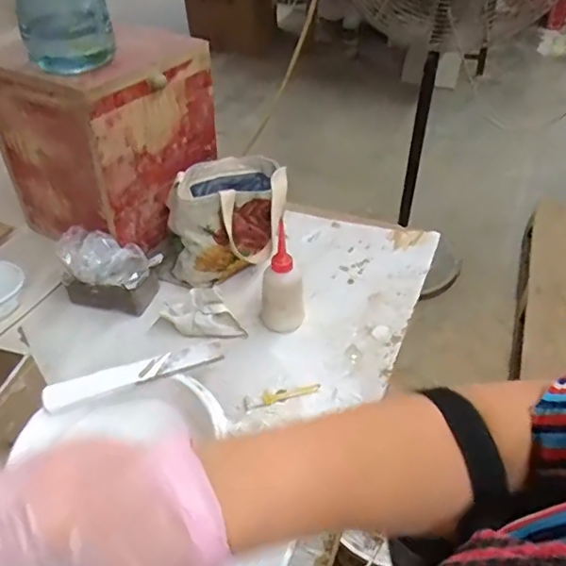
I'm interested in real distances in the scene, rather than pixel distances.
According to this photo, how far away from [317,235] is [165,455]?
76.6cm

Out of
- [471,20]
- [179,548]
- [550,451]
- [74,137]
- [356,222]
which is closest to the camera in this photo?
[179,548]

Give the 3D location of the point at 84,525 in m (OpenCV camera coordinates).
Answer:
(-0.074, 0.090, 0.201)

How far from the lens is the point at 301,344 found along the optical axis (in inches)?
31.56

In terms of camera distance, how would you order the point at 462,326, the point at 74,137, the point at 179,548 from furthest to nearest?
the point at 462,326 > the point at 74,137 > the point at 179,548

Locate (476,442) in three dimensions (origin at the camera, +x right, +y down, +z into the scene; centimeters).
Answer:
(10.5, 8.7, 29.4)

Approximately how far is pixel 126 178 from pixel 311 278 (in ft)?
1.05

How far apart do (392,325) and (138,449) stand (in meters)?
0.60

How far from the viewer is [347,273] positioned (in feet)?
2.91

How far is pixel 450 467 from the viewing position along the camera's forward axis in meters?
0.28

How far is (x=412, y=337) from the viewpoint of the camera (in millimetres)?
1841

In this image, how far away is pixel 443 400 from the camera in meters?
0.31

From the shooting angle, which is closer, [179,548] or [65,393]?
[179,548]

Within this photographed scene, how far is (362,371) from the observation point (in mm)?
740

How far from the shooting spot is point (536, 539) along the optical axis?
0.22 meters

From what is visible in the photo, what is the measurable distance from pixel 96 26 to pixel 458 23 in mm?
935

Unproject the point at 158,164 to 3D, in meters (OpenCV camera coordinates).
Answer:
(-0.191, -0.183, 0.836)

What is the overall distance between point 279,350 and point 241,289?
12.7cm

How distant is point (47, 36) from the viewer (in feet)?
2.38

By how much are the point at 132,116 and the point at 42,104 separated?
0.12 m

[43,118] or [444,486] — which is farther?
[43,118]

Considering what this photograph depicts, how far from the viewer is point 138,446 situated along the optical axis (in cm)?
22.8

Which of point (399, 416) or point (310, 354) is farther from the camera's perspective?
point (310, 354)
